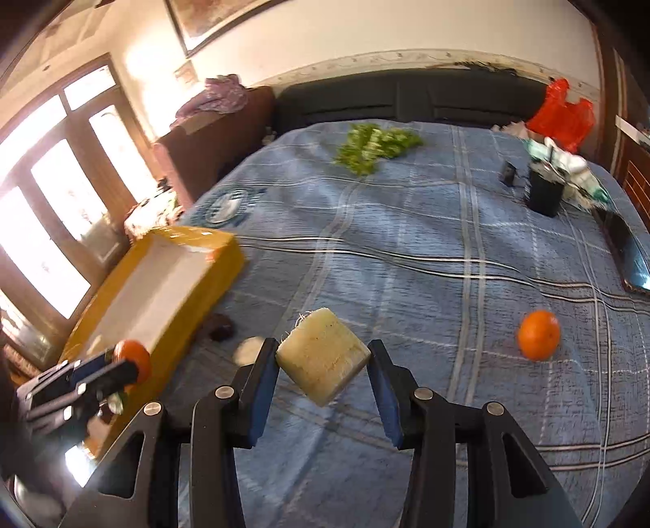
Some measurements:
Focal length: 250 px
1. What displacement of the yellow-rimmed tray @ <165, 284>, in camera-frame left/right, up/down and forward/back, would make it coincide with the pale fruit chunk @ <321, 354>? Give it in metres.
0.225 meters right, 0.025 meters down, 0.208 meters back.
2. In terms of width, is the pale fruit chunk @ <321, 354> larger than 0.046 meters?
No.
3. would the yellow-rimmed tray @ <165, 284> travel farther from the camera or closer to it on its way to the orange @ <129, 349>?
Closer.
4. The orange @ <129, 349> is the destination. Which way should the pale fruit chunk @ <321, 354> be pushed: left or right?
Left.
